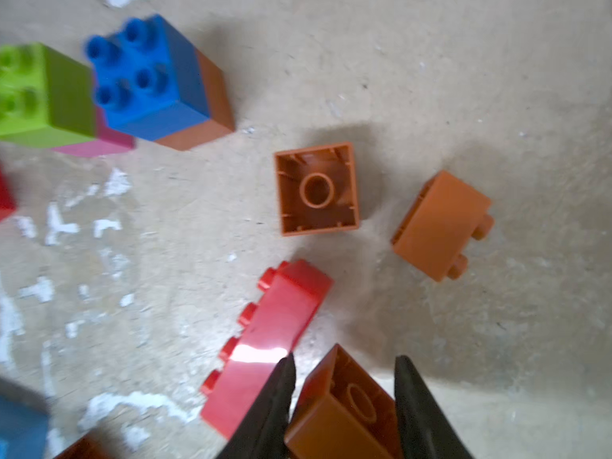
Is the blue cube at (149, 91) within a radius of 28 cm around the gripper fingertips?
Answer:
yes
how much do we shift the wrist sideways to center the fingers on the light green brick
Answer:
left: 12.1 cm
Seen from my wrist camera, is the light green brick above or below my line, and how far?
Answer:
up: 7.8 cm
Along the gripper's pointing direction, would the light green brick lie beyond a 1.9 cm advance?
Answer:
yes
